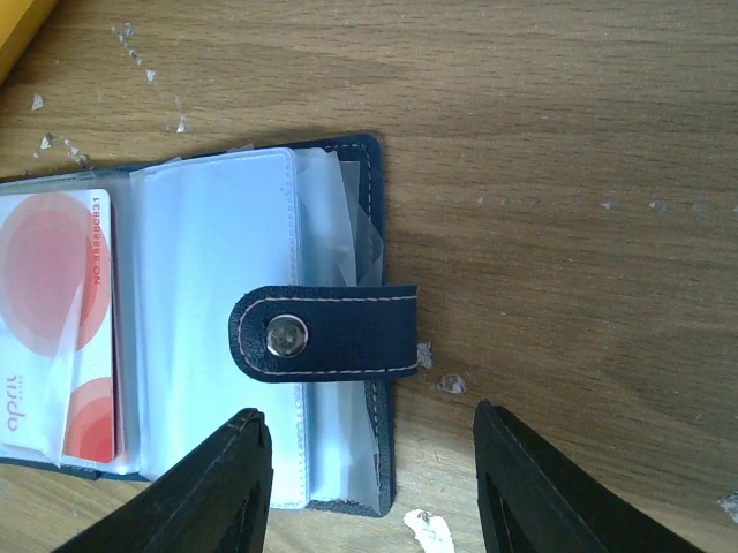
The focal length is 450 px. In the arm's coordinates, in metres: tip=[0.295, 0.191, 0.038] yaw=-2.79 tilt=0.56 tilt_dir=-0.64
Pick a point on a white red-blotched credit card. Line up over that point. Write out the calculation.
White red-blotched credit card: at (52, 323)
Where the gripper would land: (406, 399)
Gap right in the picture ~ -0.113 m
Gap up in the picture ~ 0.020 m
Picture right, in the arm's axes = (cos(yaw), sin(yaw)) = (cos(-2.79), sin(-2.79)) = (-0.939, -0.344)
Picture up, in the arm's axes = (-sin(yaw), cos(yaw)) = (0.344, -0.939)
Move = gap right * picture right + gap up * picture up = -0.113 * (-0.939, -0.344) + 0.020 * (0.344, -0.939) = (0.113, 0.020) m
Target = tip + move = (0.295, 0.191) + (0.113, 0.020) = (0.408, 0.211) m
Distance to move = sqrt(0.113**2 + 0.020**2) = 0.115 m
Lined up before the move (within 0.02 m)? 0.115 >= 0.02, so no
